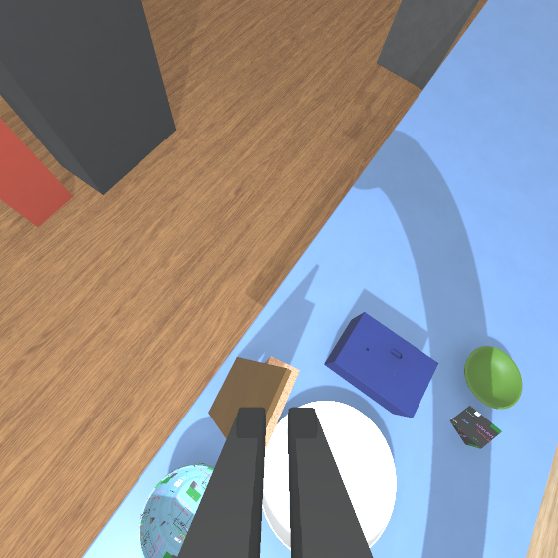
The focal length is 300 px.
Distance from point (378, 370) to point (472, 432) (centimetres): 18 cm
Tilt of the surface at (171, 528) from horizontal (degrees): 44°
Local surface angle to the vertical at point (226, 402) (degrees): 17°
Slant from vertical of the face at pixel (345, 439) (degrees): 90°
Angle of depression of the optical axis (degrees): 70°
